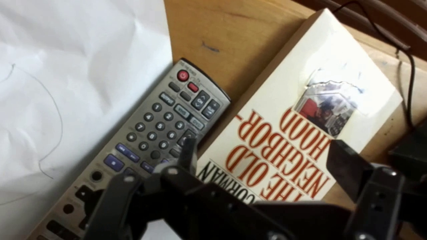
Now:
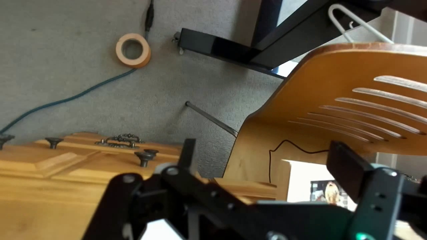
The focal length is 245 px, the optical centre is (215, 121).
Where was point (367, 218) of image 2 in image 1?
on the gripper
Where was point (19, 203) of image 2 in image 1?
out of view
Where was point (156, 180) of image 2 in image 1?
on the gripper
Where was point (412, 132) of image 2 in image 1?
out of view
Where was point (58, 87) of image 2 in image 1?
out of view
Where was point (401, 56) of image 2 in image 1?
out of view
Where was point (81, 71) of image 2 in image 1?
out of view
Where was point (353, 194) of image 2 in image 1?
on the gripper
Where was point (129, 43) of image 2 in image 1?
out of view
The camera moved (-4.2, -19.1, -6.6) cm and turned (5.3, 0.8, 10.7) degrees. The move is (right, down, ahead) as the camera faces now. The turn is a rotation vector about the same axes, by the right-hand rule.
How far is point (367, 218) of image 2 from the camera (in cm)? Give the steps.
In image 1: it moves with the camera, so can't triangulate
Estimated depth ≈ 7.7 cm
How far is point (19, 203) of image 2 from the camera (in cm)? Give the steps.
In image 1: out of view, so can't triangulate
Estimated depth ≈ 22.7 cm
